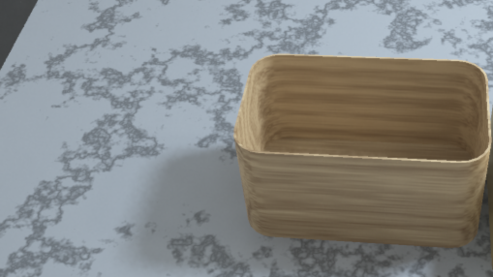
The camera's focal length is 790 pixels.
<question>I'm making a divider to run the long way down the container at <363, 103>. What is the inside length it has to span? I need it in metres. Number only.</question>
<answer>0.177</answer>
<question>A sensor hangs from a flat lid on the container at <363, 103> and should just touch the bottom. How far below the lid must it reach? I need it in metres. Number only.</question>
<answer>0.092</answer>
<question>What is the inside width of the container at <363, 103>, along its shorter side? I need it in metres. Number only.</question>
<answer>0.105</answer>
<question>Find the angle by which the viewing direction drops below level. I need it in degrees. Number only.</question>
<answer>44</answer>
